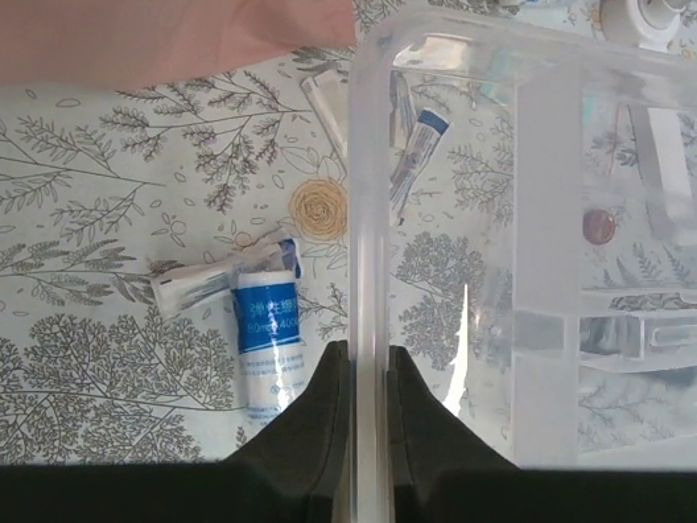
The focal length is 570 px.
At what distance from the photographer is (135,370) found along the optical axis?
0.31 metres

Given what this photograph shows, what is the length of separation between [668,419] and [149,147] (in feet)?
0.97

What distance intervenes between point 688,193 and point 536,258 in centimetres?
7.0

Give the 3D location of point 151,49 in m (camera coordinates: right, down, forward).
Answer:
(-0.096, -0.104, 0.288)

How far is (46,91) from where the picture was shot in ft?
1.05

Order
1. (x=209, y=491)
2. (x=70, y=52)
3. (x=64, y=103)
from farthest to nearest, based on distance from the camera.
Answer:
1. (x=64, y=103)
2. (x=70, y=52)
3. (x=209, y=491)

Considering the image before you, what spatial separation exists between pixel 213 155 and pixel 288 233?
0.06 m

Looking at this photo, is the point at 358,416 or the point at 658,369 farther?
the point at 658,369

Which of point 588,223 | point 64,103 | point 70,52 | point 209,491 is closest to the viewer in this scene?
point 209,491

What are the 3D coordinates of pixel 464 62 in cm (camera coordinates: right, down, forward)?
(3.6, -6.1, 17.5)

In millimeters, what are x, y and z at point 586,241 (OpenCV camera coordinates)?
(85, -7, 197)

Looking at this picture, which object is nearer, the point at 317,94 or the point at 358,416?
the point at 358,416

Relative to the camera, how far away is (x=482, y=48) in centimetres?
17.5

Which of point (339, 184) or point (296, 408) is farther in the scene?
point (339, 184)

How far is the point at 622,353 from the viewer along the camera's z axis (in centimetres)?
20.6

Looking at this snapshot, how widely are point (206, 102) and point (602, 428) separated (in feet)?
0.91

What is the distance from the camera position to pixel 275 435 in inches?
3.43

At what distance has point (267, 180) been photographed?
1.147 ft

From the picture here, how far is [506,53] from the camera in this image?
17.8cm

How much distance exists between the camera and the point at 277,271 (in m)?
0.31

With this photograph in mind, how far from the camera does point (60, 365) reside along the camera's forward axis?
0.30m

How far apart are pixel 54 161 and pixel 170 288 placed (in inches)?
3.67

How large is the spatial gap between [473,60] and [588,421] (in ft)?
0.44
